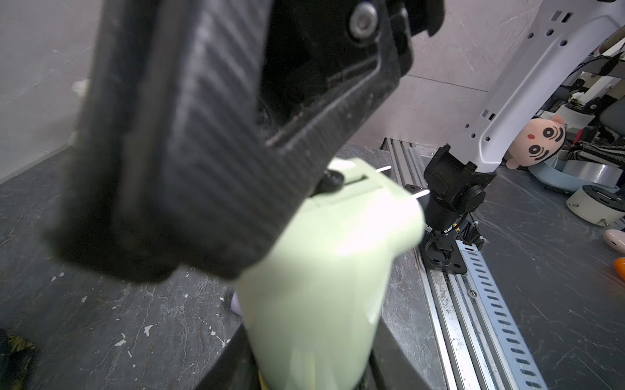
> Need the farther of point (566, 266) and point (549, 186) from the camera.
point (549, 186)
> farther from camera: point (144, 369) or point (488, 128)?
point (488, 128)
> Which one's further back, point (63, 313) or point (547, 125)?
point (547, 125)
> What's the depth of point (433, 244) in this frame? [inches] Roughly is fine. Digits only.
16
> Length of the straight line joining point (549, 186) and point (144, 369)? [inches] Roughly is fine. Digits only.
37
